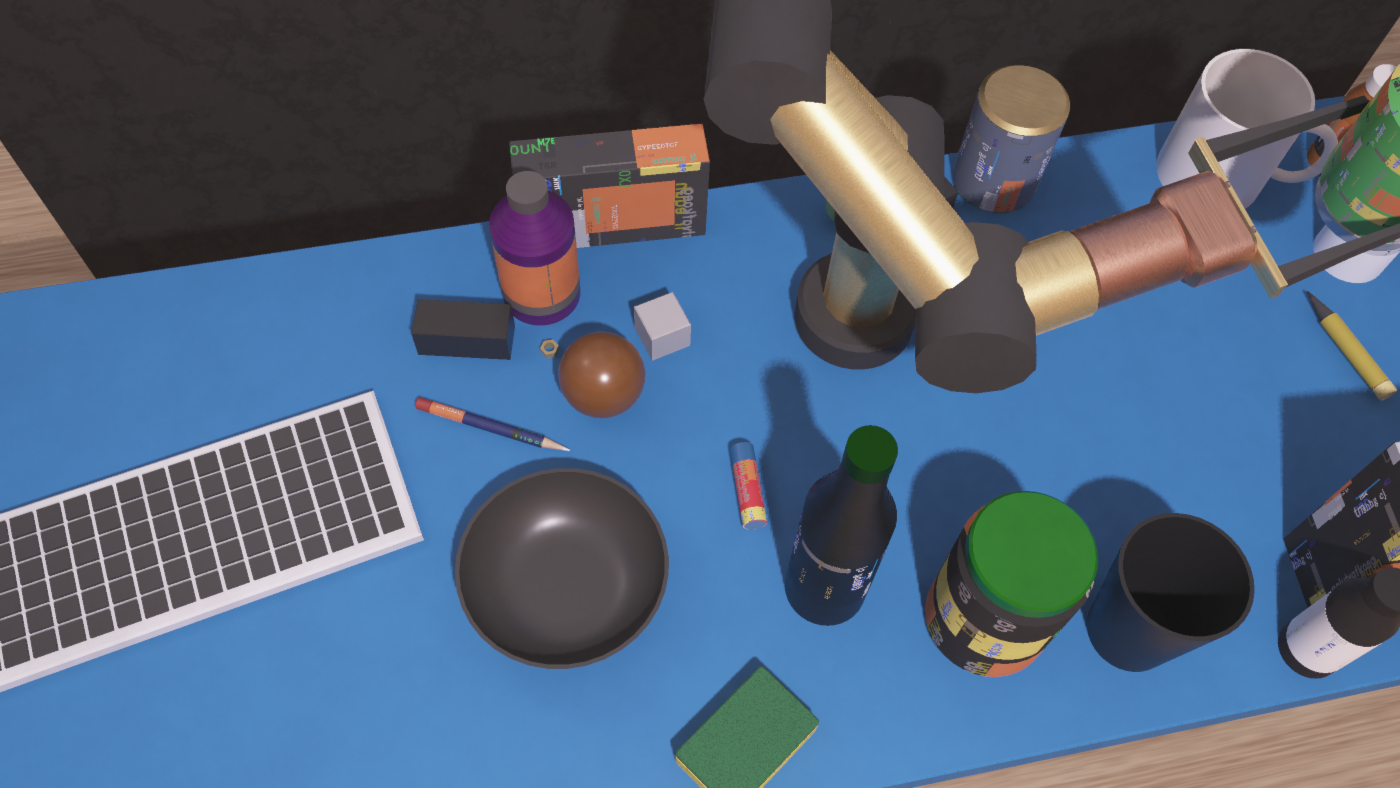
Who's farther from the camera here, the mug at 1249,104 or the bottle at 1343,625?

Between the mug at 1249,104 and the bottle at 1343,625, the greater distance from the camera belongs to the mug.

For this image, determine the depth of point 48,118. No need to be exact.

Seen from the camera, point 48,118 lies at a depth of 132 cm.

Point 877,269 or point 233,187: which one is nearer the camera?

Depth-wise, of point 877,269 and point 233,187, the nearer is point 877,269.

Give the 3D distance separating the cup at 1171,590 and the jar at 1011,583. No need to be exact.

The real-world distance between the cup at 1171,590 and the jar at 1011,583 is approximately 18 cm.

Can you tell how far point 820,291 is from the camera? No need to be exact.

Point 820,291 lies at roughly 102 cm from the camera.

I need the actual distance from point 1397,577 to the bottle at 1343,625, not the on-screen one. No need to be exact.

The real-world distance between point 1397,577 and the bottle at 1343,625 is approximately 5 cm.

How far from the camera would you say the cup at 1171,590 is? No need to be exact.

The scene depth at the cup at 1171,590 is 91 cm.

